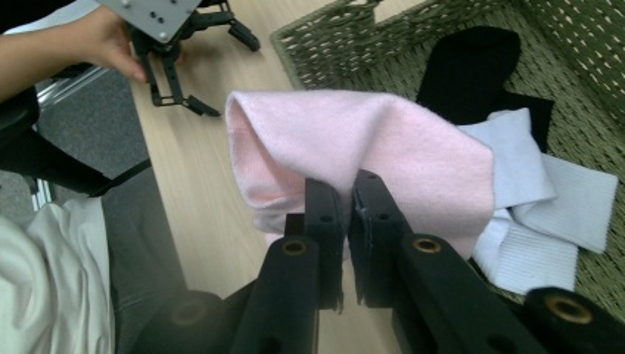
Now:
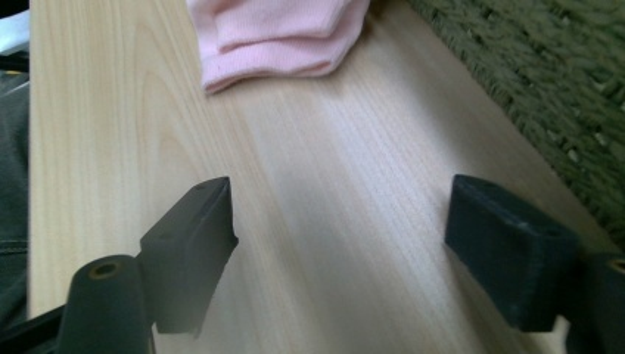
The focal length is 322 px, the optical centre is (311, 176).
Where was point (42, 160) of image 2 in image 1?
[191, 282]
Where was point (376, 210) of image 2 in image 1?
[339, 321]
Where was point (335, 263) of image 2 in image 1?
[324, 341]
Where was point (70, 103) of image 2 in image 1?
[197, 251]
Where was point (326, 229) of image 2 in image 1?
[321, 327]
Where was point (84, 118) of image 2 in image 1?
[207, 261]
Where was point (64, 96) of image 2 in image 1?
[193, 246]
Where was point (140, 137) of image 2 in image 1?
[238, 276]
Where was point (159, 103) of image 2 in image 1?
[244, 258]
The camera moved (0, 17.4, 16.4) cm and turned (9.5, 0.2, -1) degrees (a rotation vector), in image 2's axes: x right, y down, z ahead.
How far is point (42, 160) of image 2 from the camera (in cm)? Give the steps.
In image 1: (191, 282)
Lens distortion: small
Without the rotation = (191, 282) rotated by (-9.5, -0.2, 1) degrees = (179, 343)
Disparity in y = 343 - 160 = 183 px
Pixels from centre = 343 - 176 = 167 px
Depth = (focal length · move down - pixels from centre · move ahead) / disparity = (322 · 17.4 - 167 · 16.4) / 183 = (5602.8 - 2738.8) / 183 = 2864 / 183 = 15.7 cm
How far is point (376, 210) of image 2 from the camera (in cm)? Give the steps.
In image 1: (339, 321)
Lens distortion: small
Without the rotation = (339, 321) rotated by (-9.5, -0.2, 1) degrees = (337, 392)
Disparity in y = 392 - 210 = 182 px
Pixels from centre = 392 - 176 = 216 px
Depth = (focal length · move down - pixels from centre · move ahead) / disparity = (322 · 17.4 - 216 · 16.4) / 182 = (5602.8 - 3542.4) / 182 = 2060.4 / 182 = 11.3 cm
